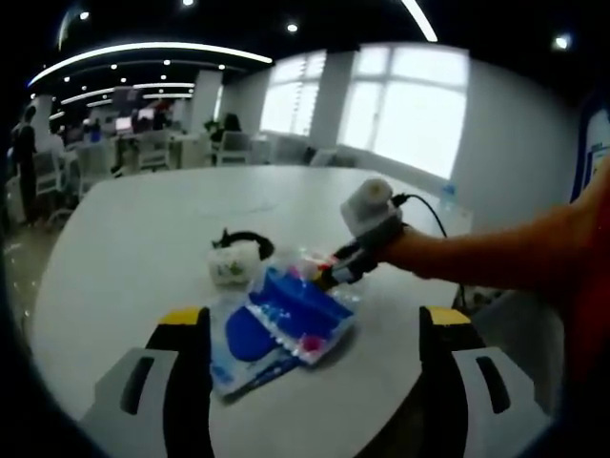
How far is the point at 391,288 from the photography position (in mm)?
379

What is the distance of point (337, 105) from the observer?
277.6 cm

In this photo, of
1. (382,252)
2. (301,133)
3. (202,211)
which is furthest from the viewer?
(301,133)

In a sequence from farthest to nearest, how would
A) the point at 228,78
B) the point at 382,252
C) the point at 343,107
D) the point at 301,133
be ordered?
the point at 228,78
the point at 301,133
the point at 343,107
the point at 382,252

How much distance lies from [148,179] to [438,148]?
8.673ft

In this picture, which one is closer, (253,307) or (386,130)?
(253,307)

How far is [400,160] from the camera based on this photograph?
233.6 cm

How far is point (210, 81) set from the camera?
397.3 centimetres

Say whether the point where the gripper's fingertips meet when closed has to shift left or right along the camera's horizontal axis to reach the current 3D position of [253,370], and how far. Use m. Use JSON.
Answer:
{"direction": "left", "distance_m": 0.066}

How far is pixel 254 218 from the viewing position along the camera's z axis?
1.783 feet

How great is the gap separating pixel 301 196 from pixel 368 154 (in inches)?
86.18

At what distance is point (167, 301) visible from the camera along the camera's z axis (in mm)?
233

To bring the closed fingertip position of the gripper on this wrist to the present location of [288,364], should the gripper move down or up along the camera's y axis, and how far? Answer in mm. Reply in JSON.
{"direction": "down", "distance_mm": 119}

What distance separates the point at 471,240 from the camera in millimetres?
179

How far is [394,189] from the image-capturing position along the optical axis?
54.39 inches

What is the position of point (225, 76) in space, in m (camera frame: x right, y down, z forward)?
(-2.625, -4.382, 4.444)

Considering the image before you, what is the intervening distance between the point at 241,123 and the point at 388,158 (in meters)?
4.256

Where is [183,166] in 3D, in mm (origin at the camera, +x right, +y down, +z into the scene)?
(-1961, -863, 2517)

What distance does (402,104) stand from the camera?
6.914 feet

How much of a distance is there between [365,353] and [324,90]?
3596 millimetres

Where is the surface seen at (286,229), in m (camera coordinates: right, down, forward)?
(-0.070, 0.015, 0.527)

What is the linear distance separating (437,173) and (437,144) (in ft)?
1.140

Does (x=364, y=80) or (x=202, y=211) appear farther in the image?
(x=364, y=80)

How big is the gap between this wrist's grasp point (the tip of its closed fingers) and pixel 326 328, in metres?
0.127

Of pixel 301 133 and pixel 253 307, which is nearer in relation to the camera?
pixel 253 307

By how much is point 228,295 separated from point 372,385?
0.786 feet

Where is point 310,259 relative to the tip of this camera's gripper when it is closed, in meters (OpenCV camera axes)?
(-0.003, 0.009, 0.214)
